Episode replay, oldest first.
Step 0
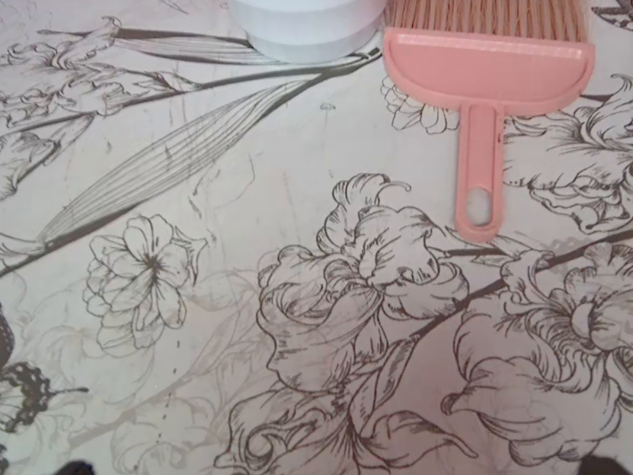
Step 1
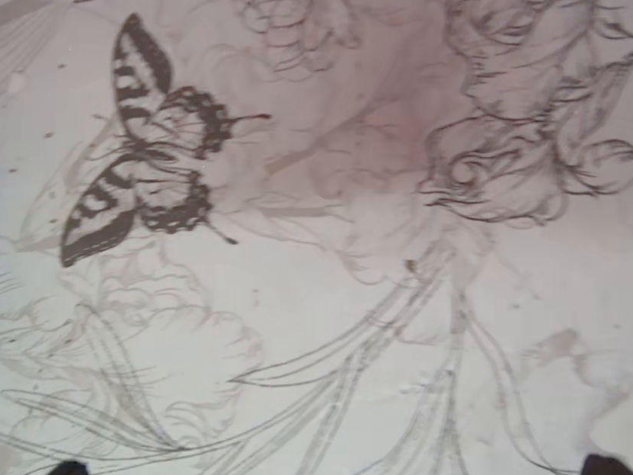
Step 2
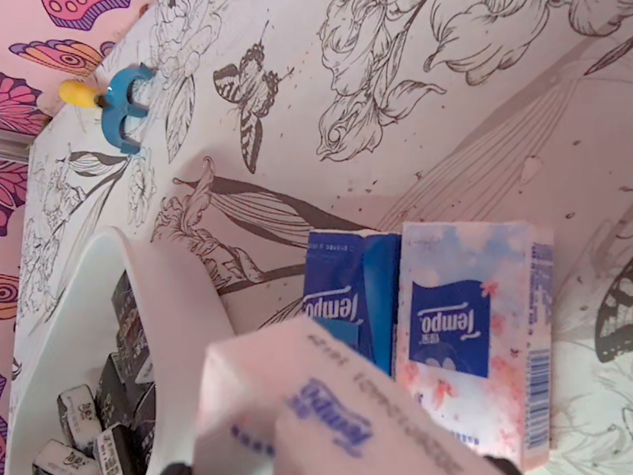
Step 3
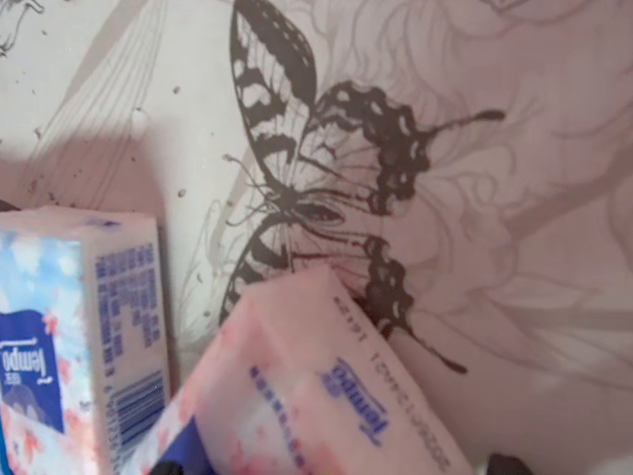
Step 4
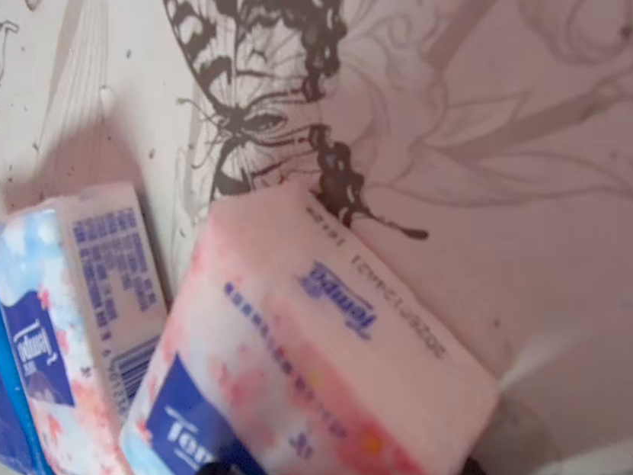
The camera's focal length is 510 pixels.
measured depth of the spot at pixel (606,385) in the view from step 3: 8.5 cm
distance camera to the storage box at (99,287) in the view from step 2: 38.5 cm
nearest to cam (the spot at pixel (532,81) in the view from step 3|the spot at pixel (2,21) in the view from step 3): the spot at pixel (532,81) in the view from step 3
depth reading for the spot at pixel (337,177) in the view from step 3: 10.8 cm
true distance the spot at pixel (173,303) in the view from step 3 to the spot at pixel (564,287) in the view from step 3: 10.2 cm
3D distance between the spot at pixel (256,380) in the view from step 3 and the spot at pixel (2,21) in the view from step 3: 15.4 cm
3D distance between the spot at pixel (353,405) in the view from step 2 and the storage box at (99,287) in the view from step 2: 34.5 cm
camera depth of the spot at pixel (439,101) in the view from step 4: 8.2 cm
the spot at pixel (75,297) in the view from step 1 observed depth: 19.9 cm
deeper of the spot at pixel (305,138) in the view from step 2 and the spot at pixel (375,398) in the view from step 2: the spot at pixel (305,138) in the view from step 2
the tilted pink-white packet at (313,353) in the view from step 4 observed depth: 8.0 cm
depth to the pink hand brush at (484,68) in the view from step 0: 28.5 cm
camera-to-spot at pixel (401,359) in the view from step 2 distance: 19.8 cm
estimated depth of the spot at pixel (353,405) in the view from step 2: 8.2 cm
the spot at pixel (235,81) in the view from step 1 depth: 19.1 cm
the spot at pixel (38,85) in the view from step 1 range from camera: 19.8 cm
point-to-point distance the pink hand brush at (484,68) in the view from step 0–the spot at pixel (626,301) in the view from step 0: 14.1 cm
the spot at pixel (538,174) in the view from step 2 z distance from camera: 19.1 cm
